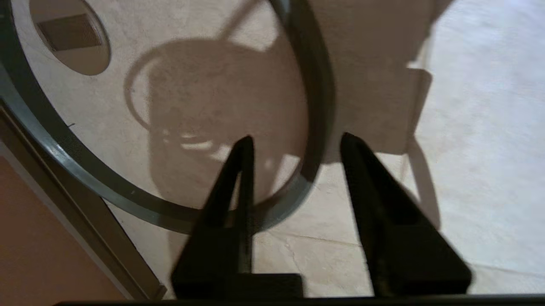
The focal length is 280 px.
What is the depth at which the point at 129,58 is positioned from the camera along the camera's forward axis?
0.622ft

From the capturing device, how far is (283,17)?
0.148 meters

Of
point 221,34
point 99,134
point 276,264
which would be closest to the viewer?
point 221,34

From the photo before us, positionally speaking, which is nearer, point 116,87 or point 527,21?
point 527,21

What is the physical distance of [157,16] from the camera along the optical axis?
0.167 metres

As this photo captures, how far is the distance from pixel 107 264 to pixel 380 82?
37.0cm

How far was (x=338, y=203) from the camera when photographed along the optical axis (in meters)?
0.218

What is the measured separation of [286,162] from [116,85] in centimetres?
14.1

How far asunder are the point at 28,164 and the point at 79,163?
38mm

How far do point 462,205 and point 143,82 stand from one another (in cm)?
24.1

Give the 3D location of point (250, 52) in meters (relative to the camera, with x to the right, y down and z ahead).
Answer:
(-0.012, -0.062, 0.165)

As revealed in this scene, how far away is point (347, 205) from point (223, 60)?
0.464 ft

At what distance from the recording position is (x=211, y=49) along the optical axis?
6.71 inches

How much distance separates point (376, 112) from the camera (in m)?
0.167

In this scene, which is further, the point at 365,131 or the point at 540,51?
the point at 365,131

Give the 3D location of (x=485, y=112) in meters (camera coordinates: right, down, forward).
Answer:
(0.118, -0.024, 0.149)

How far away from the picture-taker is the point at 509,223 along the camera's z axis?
0.607 ft

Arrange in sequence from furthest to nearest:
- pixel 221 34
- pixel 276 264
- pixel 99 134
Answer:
1. pixel 276 264
2. pixel 99 134
3. pixel 221 34

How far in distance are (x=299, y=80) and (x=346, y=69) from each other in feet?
0.094

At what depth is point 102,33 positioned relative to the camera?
0.602 feet

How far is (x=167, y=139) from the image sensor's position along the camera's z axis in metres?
0.226

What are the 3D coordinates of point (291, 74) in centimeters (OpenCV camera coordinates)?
(1.2, -4.9, 16.7)

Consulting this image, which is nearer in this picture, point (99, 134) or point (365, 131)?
point (365, 131)
